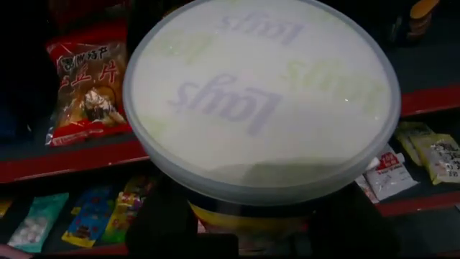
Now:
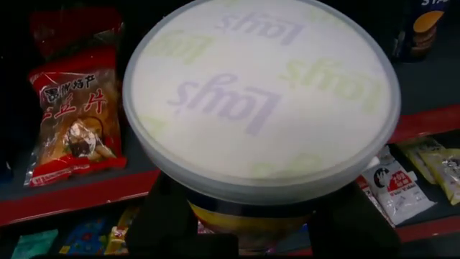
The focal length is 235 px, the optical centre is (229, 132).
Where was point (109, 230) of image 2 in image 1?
[116, 195]
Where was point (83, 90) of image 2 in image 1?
[97, 61]
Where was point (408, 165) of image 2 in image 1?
[398, 147]
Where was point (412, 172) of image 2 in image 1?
[400, 153]
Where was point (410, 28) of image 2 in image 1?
[407, 14]
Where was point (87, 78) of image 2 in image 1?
[100, 49]
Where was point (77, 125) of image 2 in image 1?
[92, 93]
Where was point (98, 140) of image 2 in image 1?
[111, 107]
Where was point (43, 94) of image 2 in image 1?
[60, 63]
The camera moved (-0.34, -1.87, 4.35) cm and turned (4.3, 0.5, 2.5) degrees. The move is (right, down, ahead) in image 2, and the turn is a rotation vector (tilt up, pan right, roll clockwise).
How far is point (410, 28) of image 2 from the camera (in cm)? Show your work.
Same point in image 1: (407, 14)
Lens distortion: small
Corrected for the turn = (407, 14) rotated by (-4.3, -0.5, -2.5) degrees = (393, 29)
Shift in x = 393 − 410 = -17 px
Pixels from centre = 393 − 229 = 164 px
Depth = (focal length × move right − pixels from centre × move ahead) ÷ shift = (235 × (-0.34) − 164 × 4.35) ÷ (-17) = (-79.9 − 713.4) ÷ (-17) = -793.3 ÷ (-17) = 46.7 cm
